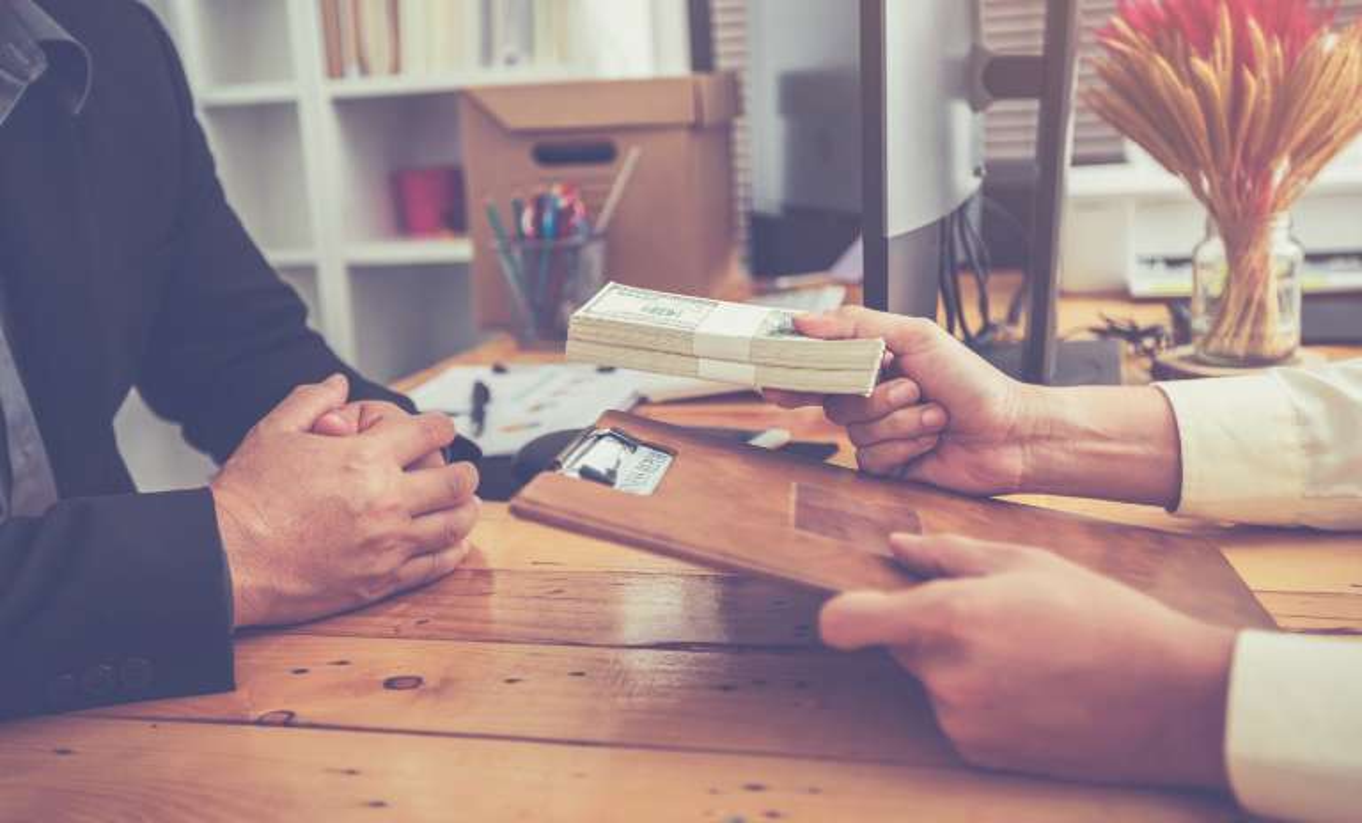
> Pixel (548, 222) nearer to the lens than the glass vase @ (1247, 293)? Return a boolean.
False
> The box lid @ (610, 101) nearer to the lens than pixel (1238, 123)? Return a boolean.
False
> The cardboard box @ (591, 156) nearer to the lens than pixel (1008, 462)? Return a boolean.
False
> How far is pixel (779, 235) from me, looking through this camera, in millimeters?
Approx. 2392 millimeters.
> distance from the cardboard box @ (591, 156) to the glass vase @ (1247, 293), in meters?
Approx. 0.814 meters.
